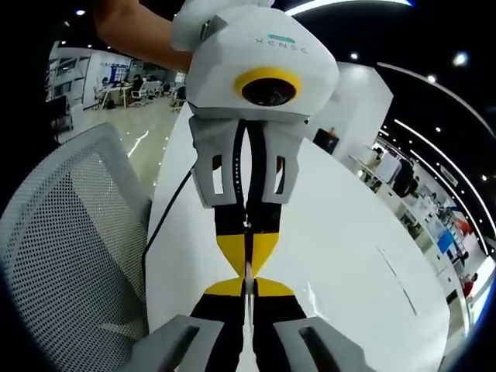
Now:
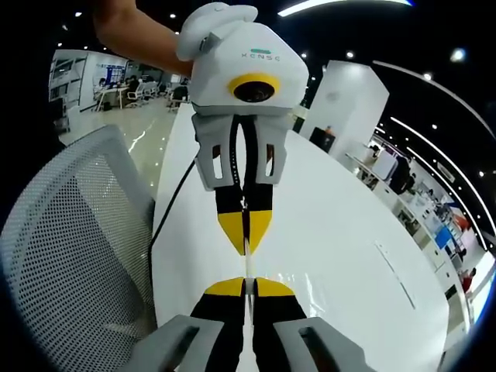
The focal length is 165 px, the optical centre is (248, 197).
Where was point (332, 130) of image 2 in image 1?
[336, 132]
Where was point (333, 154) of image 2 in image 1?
[337, 156]
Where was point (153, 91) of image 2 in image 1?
[156, 90]
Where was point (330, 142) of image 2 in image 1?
[334, 144]
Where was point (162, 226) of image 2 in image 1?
[159, 230]
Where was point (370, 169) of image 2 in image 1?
[373, 171]
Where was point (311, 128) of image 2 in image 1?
[315, 129]
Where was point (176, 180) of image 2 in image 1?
[175, 182]
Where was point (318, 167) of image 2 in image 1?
[322, 169]
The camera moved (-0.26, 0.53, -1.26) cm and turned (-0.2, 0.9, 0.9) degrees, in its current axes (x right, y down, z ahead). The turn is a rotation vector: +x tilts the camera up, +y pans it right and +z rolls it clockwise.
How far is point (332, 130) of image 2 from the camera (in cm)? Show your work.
In image 1: (336, 132)
Lens distortion: too large to triangulate
Estimated depth: about 223.3 cm
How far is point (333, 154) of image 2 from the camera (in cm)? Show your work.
In image 1: (337, 156)
Lens distortion: too large to triangulate
Estimated depth: about 233.3 cm
